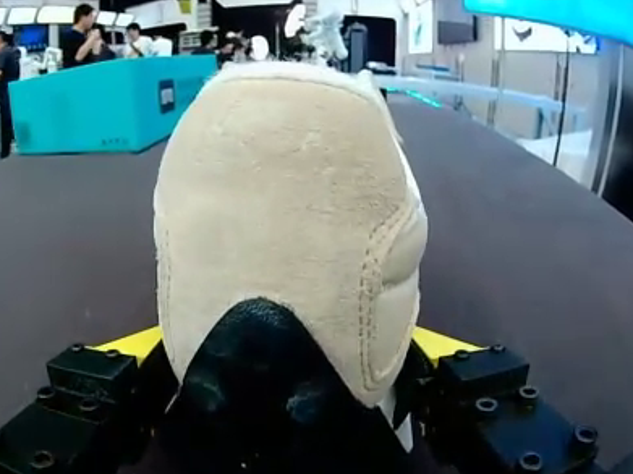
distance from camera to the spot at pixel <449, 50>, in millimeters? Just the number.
5179
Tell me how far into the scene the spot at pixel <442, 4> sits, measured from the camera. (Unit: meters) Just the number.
4.971
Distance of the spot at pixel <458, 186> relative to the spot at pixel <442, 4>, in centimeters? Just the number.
663.3
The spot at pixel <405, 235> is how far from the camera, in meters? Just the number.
0.071
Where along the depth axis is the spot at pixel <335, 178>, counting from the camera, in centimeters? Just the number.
6.5
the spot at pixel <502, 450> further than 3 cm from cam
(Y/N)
Y
